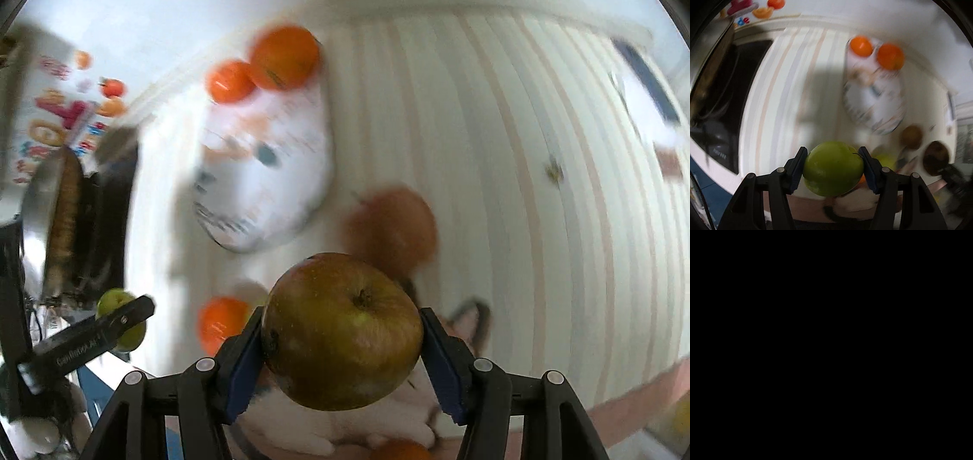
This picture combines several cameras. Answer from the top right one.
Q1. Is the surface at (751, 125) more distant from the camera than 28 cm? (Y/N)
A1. N.

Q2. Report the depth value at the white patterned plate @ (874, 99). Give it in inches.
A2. 9.4 in.

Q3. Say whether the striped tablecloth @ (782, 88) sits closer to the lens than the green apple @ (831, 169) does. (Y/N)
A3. N.

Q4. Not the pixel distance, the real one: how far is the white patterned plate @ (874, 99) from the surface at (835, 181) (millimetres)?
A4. 211 mm.

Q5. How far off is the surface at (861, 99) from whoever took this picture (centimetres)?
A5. 23.2 cm.

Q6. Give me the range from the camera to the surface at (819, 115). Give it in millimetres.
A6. 224 mm.

